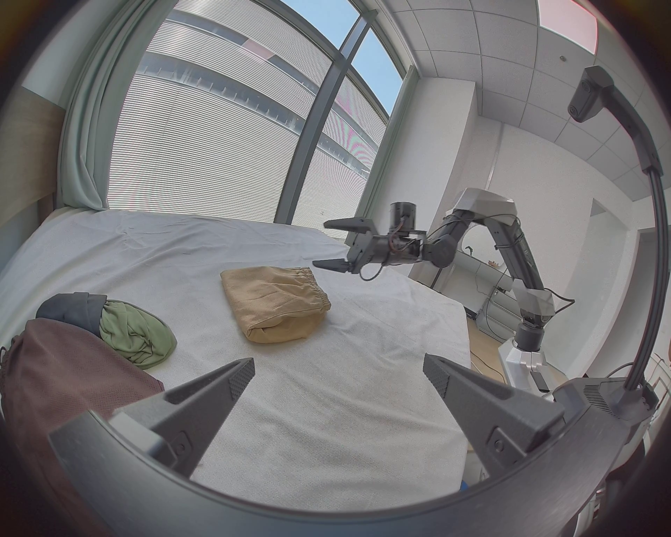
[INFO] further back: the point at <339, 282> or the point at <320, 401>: The point at <339, 282>
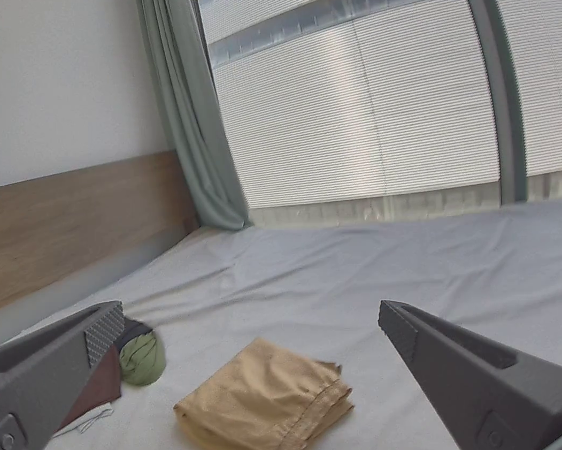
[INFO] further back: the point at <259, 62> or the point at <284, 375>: The point at <259, 62>
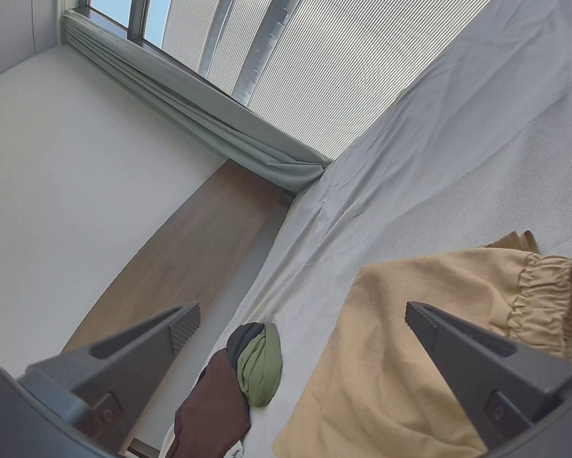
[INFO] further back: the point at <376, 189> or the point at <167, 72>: The point at <167, 72>
